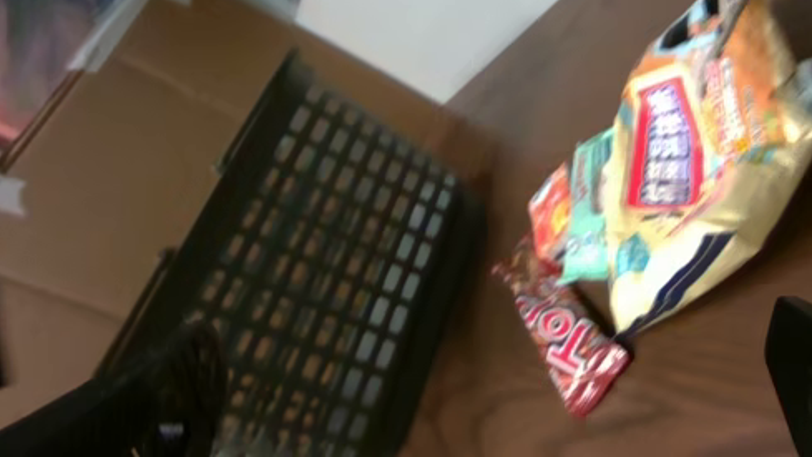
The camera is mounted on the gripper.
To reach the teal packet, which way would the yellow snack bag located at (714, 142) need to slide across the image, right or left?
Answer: Left
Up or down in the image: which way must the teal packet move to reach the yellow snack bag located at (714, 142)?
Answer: Up
